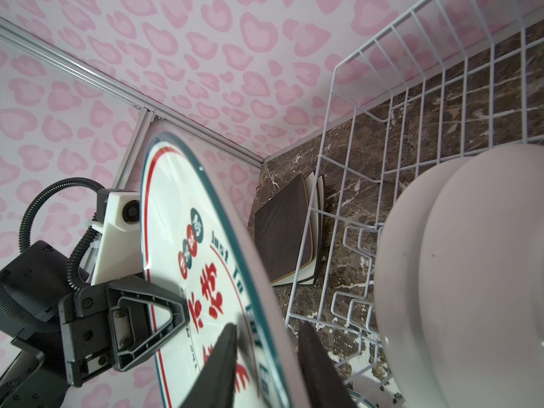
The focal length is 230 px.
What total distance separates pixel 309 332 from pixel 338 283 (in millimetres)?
339

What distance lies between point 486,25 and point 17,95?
94.3 cm

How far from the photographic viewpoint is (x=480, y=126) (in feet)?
0.964

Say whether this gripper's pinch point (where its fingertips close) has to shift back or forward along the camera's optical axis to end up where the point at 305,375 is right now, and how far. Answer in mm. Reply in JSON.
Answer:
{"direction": "back", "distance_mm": 28}

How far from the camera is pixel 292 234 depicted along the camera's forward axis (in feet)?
1.565

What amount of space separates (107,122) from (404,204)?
0.764 m

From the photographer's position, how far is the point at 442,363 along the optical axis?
0.120 metres

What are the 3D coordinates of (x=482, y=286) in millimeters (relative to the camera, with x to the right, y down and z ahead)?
(109, 40, 121)

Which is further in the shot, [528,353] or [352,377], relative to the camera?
[352,377]

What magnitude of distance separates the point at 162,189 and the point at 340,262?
34.2 centimetres

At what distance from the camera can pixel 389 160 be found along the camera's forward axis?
390 mm

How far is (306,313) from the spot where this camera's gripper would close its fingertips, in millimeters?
376

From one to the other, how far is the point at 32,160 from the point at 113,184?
180 millimetres

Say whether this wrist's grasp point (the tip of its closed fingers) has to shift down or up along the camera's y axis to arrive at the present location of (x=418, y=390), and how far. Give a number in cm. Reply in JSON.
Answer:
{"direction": "down", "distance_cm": 4.9}

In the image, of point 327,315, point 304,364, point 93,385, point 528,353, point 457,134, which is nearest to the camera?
point 304,364

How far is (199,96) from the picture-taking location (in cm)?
62.0

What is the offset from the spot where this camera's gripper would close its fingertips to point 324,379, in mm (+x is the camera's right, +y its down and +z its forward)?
(18, -6, -31)

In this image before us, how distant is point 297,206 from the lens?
0.490 metres

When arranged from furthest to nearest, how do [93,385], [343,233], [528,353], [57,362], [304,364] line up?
[93,385]
[343,233]
[57,362]
[528,353]
[304,364]

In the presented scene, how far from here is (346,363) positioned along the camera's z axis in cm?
34.1

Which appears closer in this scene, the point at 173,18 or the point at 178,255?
the point at 178,255

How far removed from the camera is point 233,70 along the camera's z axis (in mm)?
512

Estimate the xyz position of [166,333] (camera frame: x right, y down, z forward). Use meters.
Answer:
(-0.078, 0.089, 0.165)

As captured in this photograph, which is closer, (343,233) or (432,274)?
(432,274)

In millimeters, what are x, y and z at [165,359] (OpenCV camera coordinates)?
(-90, 122, 188)

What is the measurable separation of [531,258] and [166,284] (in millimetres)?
226

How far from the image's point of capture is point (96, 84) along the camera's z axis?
2.016ft
